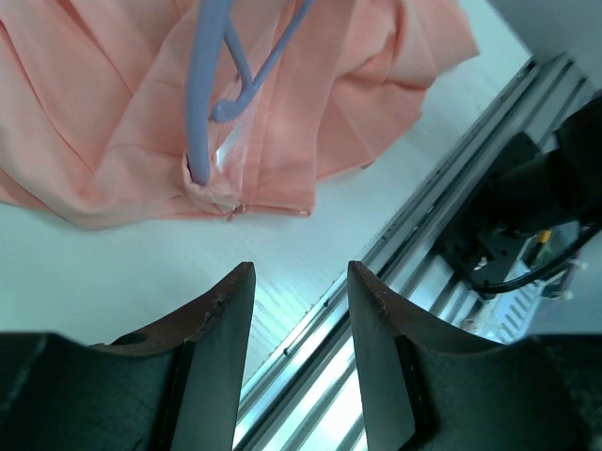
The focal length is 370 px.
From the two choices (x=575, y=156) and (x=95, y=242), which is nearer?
(x=95, y=242)

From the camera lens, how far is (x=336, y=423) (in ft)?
0.774

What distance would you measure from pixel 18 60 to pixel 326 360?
0.260 metres

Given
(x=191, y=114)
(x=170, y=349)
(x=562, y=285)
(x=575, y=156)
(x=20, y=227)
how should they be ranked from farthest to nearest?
(x=562, y=285)
(x=575, y=156)
(x=20, y=227)
(x=191, y=114)
(x=170, y=349)

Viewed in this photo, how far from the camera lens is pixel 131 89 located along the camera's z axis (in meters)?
0.232

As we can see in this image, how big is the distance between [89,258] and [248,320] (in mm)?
117

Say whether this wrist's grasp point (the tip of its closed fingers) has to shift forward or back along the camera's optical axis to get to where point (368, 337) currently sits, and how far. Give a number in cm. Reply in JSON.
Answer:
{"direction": "back", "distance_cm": 4.5}

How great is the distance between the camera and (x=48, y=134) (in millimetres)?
200

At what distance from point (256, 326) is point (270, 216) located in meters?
0.075

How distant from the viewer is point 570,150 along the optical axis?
0.861 feet

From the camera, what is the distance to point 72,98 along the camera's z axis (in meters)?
0.216

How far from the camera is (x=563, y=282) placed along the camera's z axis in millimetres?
361

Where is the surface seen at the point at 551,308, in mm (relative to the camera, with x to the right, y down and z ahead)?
(244, 89, 346)

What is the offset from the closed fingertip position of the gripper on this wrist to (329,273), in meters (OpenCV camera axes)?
(0.022, 0.023, 0.116)

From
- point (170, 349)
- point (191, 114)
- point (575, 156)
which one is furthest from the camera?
point (575, 156)

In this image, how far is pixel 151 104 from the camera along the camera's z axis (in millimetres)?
220

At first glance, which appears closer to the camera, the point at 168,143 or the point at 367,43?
the point at 168,143

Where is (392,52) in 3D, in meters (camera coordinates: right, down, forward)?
(0.074, -0.134, 0.294)

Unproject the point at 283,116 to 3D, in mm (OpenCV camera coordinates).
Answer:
(-13, -72, 261)

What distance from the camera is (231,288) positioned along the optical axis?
0.112 m

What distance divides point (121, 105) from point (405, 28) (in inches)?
8.81

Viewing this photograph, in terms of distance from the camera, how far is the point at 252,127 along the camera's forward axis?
0.250 metres

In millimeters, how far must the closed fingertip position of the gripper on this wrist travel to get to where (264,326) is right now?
103

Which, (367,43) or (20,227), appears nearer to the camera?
(20,227)

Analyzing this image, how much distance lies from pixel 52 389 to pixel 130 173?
0.193m

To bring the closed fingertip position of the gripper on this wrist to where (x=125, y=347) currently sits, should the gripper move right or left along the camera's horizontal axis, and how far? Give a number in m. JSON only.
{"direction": "left", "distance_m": 0.031}
